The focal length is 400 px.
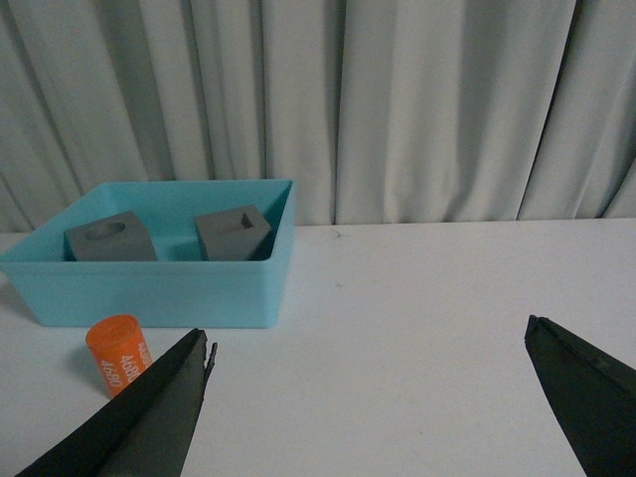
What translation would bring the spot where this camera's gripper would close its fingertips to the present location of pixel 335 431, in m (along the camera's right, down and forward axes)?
(0.008, 0.153, 0.265)

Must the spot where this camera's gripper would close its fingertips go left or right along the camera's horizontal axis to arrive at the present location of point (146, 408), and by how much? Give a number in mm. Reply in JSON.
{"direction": "left", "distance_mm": 39}

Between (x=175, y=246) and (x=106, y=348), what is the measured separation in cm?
31.3

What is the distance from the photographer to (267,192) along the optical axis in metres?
0.627

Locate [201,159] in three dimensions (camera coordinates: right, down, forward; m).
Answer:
(-0.189, -0.135, 0.637)

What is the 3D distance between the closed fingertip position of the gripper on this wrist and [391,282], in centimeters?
47.2

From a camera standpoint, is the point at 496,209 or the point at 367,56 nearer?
the point at 367,56

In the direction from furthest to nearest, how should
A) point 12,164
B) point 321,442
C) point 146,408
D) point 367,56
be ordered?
1. point 12,164
2. point 367,56
3. point 321,442
4. point 146,408

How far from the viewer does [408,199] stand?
69.5cm

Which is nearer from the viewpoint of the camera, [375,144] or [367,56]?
[367,56]

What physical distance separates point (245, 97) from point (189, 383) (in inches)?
21.90

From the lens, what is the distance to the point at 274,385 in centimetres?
41.4

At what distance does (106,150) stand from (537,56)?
65.2 centimetres

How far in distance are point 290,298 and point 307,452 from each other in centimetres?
22.0

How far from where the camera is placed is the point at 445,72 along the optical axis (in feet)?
1.891

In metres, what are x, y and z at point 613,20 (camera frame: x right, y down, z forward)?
(0.382, -0.289, 0.510)

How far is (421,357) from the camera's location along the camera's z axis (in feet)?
1.449

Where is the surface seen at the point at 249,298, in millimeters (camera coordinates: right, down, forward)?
(-79, 64, 456)

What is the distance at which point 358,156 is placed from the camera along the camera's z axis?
2.081ft

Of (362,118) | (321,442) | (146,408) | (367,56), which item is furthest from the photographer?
(362,118)

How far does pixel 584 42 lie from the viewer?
0.526 meters

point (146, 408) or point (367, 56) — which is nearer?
point (146, 408)

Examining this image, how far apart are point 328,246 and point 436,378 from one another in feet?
0.947

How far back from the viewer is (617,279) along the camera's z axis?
1.805 ft

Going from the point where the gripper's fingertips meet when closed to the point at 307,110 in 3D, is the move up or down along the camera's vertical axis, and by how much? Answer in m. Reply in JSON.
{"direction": "up", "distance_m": 0.224}

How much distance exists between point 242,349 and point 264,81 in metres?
0.379

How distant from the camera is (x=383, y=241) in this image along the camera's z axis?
2.159 ft
